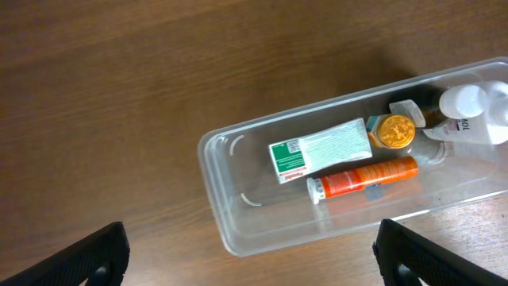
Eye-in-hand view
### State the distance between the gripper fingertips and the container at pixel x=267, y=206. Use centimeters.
About 27.0 cm

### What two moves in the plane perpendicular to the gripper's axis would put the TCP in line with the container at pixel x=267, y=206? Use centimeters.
Right: 1.8 cm and down: 16.5 cm

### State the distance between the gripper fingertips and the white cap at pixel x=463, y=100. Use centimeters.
About 24.0 cm

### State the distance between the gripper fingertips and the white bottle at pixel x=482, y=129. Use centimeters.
About 27.6 cm

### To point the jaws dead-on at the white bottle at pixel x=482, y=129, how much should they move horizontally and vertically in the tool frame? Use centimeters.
Right: 22.4 cm and down: 2.6 cm

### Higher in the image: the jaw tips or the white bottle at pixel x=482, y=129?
The white bottle at pixel x=482, y=129

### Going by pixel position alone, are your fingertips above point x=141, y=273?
Yes

